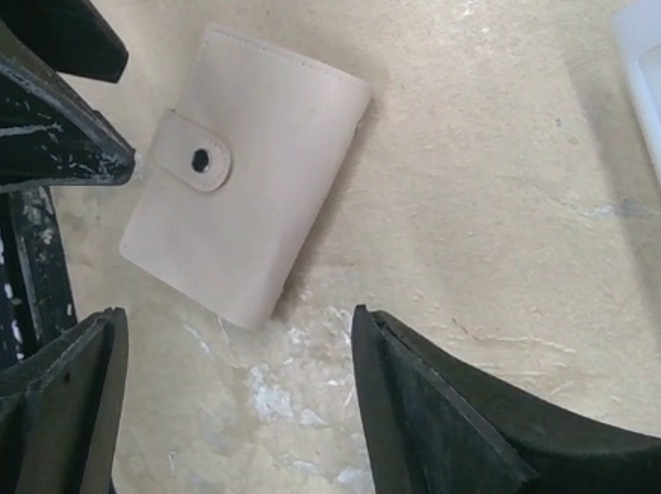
Still short of the cream leather card holder located at (253, 139) after the jaws advance 20 centimetres straight ahead? Yes or no?
no

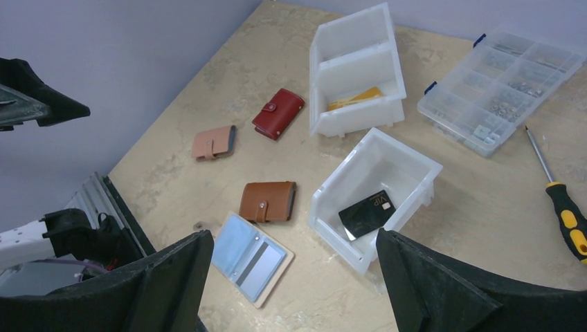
Still short of the yellow-and-black screwdriver located at (571, 219) after the jaws advance 4.8 centimetres straight ahead? Yes or no?
yes

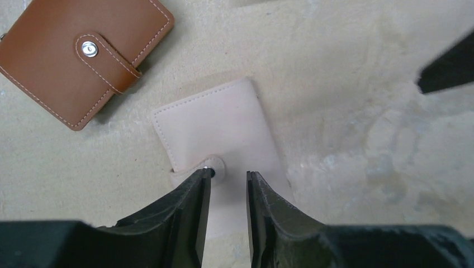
Still short of the card holder located at (76, 44) after the jaws advance 3 centimetres straight ahead? Yes or no?
yes

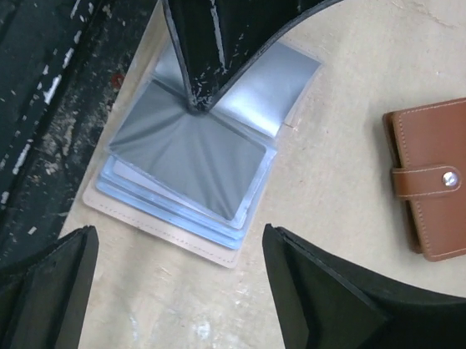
Still short of the brown wallet located at (443, 171) after the jaws advance 10 centimetres straight ahead? Yes or no?
no

